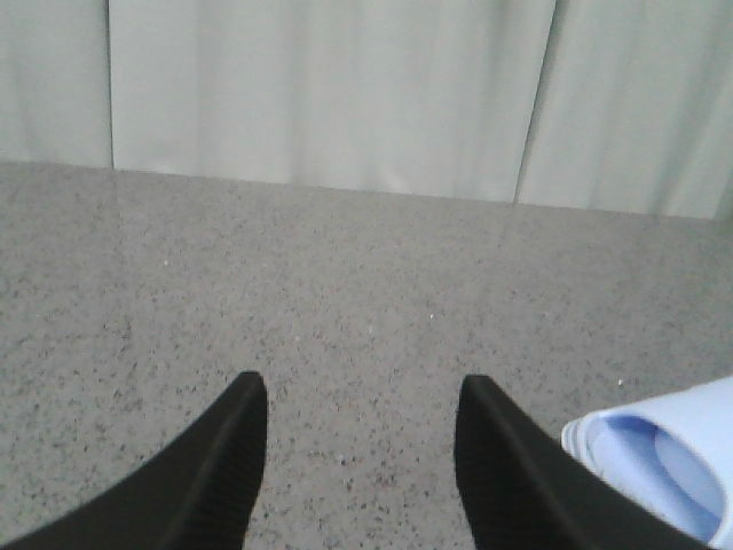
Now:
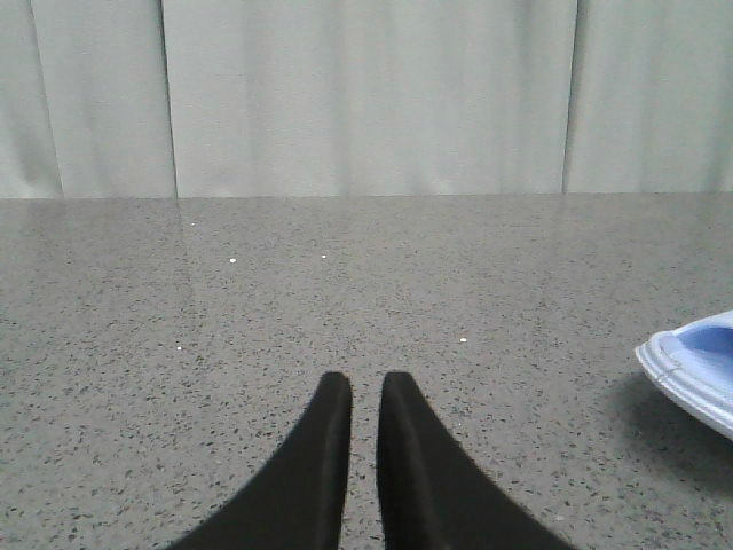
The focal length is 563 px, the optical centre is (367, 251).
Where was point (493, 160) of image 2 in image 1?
[449, 163]
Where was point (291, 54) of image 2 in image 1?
[248, 30]
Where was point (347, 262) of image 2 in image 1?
[289, 275]
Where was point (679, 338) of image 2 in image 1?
[605, 420]
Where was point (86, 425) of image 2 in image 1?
out of view
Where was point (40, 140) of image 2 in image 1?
out of view
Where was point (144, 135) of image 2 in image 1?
[79, 99]
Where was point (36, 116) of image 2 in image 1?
out of view
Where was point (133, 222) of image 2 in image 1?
[60, 199]
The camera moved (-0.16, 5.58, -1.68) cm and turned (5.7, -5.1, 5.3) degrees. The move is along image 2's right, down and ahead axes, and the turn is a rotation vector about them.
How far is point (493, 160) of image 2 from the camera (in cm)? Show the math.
Match in image 1: (449, 163)
Lens distortion: small
Corrected for the turn = (449, 163) rotated by (-5.7, 5.1, -5.3) degrees = (494, 209)
Disparity in y = 209 - 160 = 49 px
Pixels from centre = 209 - 251 = -42 px
Depth = (focal length * move down - pixels from centre * move ahead) / disparity = (563 * 5.58 - (-42) * (-1.68)) / 49 = (3141.54 - 70.56) / 49 = 3070.98 / 49 = 62.7 cm
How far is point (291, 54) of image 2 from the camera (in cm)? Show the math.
Match in image 1: (248, 30)
Lens distortion: small
Corrected for the turn = (248, 30) rotated by (-5.7, 5.1, -5.3) degrees = (286, 104)
Disparity in y = 104 - 54 = 50 px
Pixels from centre = 104 - 251 = -147 px
Depth = (focal length * move down - pixels from centre * move ahead) / disparity = (563 * 5.58 - (-147) * (-1.68)) / 50 = (3141.54 - 246.96) / 50 = 2894.58 / 50 = 57.9 cm
